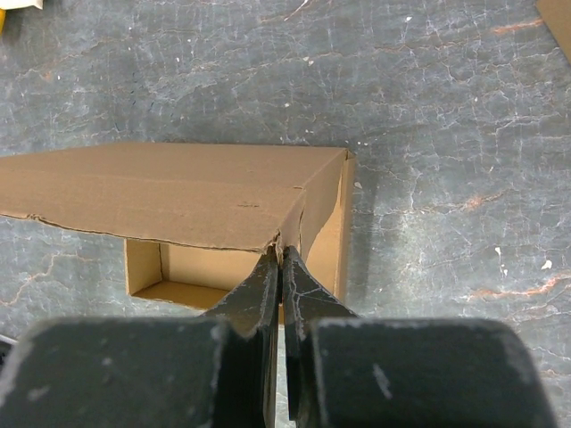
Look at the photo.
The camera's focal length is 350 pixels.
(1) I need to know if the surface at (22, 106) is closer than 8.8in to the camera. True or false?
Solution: False.
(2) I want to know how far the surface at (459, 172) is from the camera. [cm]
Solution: 36.3cm.
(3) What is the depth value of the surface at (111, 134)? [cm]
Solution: 47.2cm.
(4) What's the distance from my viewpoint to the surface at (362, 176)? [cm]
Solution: 39.1cm.
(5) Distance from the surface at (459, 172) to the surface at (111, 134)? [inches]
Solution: 17.2in.
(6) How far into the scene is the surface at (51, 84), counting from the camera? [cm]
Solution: 48.7cm.
